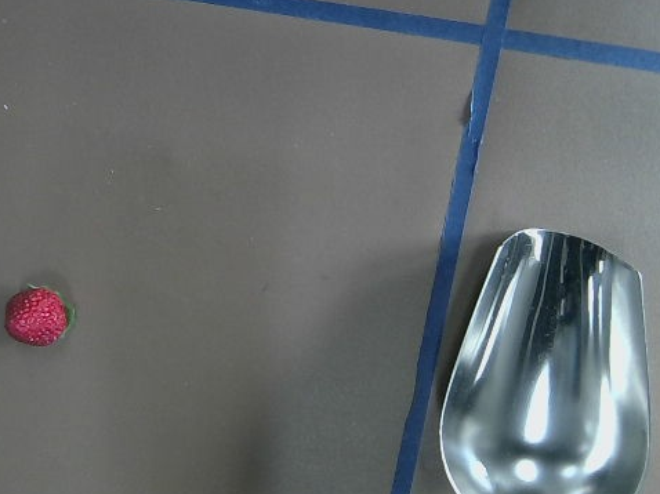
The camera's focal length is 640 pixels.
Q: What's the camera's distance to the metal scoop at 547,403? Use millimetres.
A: 315 mm
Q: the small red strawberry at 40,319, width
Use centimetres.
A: 3.1 cm
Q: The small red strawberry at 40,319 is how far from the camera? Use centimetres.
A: 33.6 cm
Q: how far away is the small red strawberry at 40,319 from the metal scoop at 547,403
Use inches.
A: 10.3 in
